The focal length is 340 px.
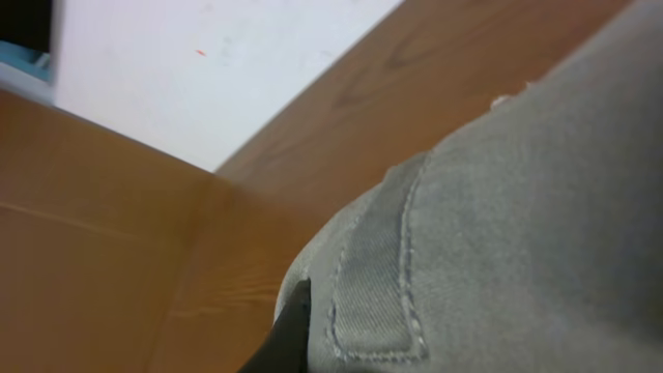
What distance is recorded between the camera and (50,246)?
61.5 cm

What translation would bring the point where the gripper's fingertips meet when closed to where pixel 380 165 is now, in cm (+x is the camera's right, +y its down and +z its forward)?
(5.1, -5.4, 23.4)

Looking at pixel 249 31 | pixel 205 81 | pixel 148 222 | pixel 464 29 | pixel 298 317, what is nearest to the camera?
pixel 298 317

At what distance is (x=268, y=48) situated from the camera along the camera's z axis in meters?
0.510

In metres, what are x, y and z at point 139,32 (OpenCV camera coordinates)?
(-0.294, -0.237, 0.518)

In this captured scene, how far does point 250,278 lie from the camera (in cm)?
46.2

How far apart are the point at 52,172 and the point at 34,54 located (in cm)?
21.9

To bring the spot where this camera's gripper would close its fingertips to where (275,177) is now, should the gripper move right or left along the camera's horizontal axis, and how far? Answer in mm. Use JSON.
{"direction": "left", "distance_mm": 85}

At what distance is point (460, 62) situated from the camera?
29.6 cm

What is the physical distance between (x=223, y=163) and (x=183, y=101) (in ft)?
0.681

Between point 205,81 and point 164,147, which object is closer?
point 205,81

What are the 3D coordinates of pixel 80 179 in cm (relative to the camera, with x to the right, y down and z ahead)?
(-50.6, -1.1, 67.9)

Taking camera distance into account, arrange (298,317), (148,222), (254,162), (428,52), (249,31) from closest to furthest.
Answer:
1. (298,317)
2. (428,52)
3. (249,31)
4. (254,162)
5. (148,222)

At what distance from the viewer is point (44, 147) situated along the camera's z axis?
659 mm

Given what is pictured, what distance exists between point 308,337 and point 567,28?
10.56 inches

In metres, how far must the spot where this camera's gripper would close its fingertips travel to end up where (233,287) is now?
0.439

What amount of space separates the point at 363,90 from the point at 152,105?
18.24 inches

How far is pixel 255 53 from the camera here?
0.524 m

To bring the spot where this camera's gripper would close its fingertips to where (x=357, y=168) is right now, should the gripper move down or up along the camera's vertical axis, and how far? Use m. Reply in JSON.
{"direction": "up", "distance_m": 0.052}

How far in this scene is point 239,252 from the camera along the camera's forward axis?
52.6 centimetres

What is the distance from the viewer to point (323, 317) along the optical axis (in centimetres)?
7.0

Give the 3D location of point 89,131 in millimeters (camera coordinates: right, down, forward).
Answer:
(-516, -116, 720)

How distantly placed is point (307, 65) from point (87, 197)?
0.524 metres

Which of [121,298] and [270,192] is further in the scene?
[121,298]

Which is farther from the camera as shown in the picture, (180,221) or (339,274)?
(180,221)

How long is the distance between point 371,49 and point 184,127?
0.455 meters

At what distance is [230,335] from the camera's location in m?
0.438
